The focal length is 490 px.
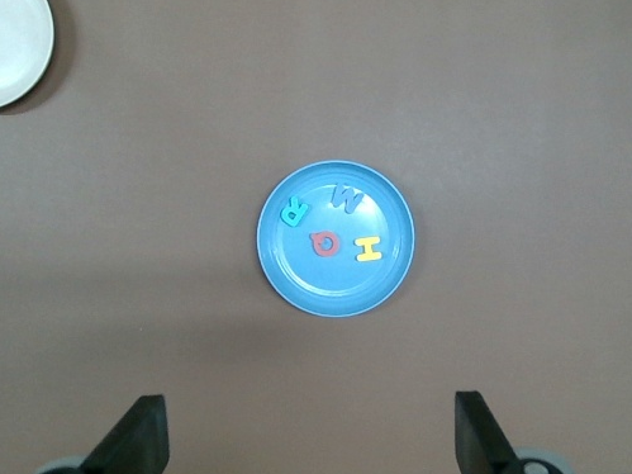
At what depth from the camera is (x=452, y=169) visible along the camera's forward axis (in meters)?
0.627

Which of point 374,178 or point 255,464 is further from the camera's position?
point 255,464

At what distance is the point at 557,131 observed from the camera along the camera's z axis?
61.7 centimetres

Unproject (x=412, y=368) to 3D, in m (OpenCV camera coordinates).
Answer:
(0.128, 0.173, 0.647)

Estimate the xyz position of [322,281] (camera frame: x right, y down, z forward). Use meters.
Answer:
(0.009, 0.057, 0.636)

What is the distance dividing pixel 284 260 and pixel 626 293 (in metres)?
0.456

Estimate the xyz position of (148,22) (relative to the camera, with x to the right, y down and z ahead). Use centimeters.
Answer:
(-21.5, -27.7, 63.2)

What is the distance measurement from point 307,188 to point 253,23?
0.223 meters

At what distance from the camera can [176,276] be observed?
25.68 inches

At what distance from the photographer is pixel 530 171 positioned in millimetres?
623

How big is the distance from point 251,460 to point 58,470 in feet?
1.988

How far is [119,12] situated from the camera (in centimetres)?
63.2

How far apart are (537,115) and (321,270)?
347 millimetres

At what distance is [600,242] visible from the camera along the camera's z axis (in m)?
0.625

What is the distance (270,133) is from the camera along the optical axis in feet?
2.082

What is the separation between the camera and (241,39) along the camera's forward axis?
628 millimetres

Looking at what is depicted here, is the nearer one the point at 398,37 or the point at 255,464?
the point at 398,37

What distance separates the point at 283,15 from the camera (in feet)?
2.046

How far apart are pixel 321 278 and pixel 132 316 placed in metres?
0.253

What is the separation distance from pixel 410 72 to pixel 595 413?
517 mm
